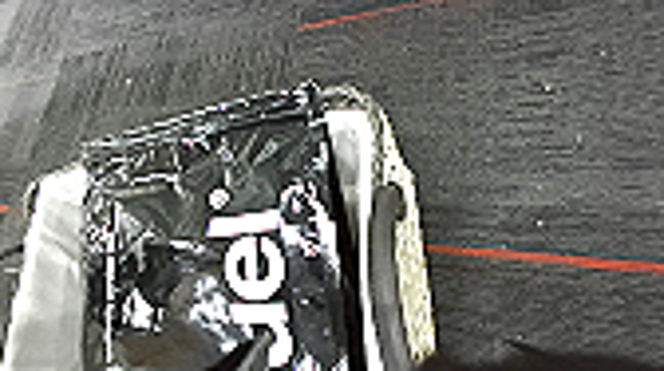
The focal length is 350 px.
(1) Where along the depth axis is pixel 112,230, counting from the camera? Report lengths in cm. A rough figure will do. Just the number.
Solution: 32
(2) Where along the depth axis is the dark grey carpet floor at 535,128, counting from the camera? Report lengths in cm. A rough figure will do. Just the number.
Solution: 36
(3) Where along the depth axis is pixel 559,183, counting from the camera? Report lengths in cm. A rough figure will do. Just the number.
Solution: 33
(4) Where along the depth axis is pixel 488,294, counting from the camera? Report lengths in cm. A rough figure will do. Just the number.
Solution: 33
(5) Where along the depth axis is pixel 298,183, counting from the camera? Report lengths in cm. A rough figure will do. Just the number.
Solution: 25
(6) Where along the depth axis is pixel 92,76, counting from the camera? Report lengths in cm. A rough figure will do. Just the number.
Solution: 72
